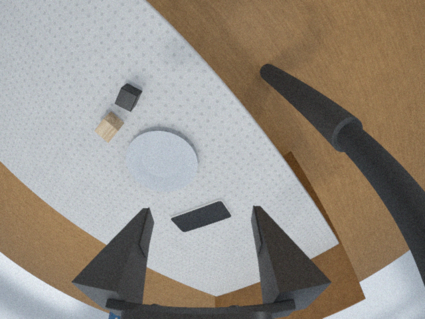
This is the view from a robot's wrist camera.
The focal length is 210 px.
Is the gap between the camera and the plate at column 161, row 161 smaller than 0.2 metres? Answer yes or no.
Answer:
no
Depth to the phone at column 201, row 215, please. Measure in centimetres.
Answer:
It's 54.1 centimetres away.
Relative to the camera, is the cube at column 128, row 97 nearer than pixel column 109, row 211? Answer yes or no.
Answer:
yes
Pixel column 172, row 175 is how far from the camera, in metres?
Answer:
Its depth is about 0.472 metres.
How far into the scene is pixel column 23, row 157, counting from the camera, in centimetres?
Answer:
43.2 centimetres, roughly.
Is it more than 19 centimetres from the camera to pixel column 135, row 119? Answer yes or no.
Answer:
yes
